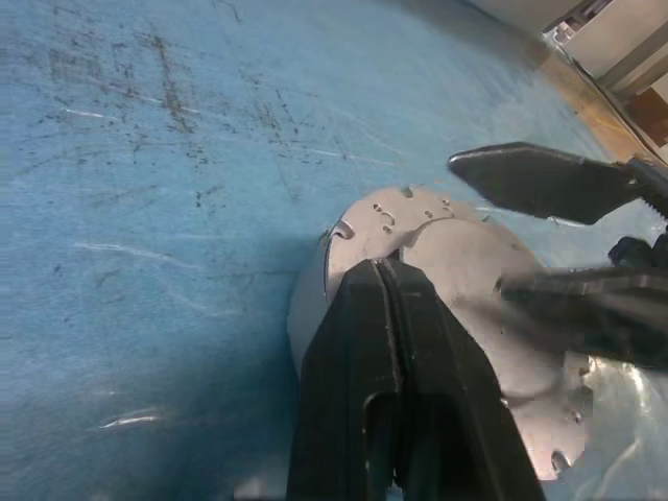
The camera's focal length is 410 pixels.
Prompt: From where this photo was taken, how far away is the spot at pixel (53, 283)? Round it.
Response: Estimated at 0.10 meters.

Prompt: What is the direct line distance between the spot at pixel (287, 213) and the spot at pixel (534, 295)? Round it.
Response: Looks like 0.09 meters.

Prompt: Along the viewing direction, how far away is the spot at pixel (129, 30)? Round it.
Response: 0.17 meters.

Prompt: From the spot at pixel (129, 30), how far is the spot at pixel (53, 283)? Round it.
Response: approx 0.12 meters

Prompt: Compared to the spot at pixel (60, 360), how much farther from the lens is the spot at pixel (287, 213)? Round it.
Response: 0.07 meters, approximately.

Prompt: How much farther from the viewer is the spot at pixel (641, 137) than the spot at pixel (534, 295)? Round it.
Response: My estimate is 0.74 meters.

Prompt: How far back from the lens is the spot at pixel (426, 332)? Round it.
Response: The spot at pixel (426, 332) sits about 0.07 meters away.

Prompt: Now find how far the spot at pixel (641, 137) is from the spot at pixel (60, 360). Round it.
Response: Approximately 1.07 meters.

